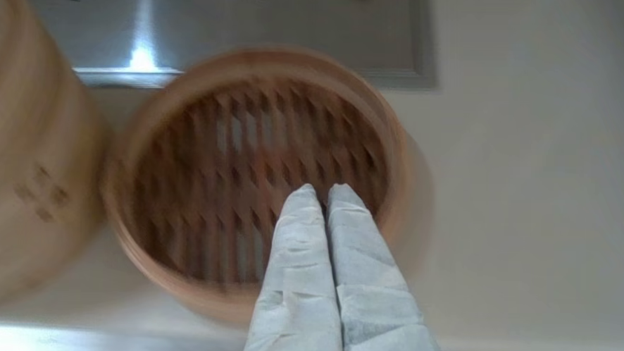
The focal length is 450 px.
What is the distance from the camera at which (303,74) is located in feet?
1.576

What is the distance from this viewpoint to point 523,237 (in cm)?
43.7

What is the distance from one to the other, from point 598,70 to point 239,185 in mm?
421

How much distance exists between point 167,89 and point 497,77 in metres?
0.366

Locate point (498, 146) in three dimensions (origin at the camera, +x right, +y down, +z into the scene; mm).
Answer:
(195, -29, 489)

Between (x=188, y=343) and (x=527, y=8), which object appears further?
(x=527, y=8)

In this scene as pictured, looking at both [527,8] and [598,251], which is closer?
[598,251]

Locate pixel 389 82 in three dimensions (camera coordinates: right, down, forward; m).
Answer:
(0.088, -0.106, 0.539)

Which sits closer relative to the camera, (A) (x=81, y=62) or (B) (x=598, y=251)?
(B) (x=598, y=251)

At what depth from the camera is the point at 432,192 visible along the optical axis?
466mm

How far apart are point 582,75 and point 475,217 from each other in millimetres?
221

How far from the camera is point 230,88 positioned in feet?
1.609

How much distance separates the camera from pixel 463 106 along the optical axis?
51.6 cm

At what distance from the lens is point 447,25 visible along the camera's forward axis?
578 mm

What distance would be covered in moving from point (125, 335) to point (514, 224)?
384 mm

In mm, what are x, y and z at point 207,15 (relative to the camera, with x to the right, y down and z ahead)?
(-141, -212, 611)

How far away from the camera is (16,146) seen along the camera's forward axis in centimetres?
31.5

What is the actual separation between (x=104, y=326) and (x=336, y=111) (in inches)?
12.14

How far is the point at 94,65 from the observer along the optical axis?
22.94 inches

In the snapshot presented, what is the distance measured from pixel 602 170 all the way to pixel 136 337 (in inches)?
18.97

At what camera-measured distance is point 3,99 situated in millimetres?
298
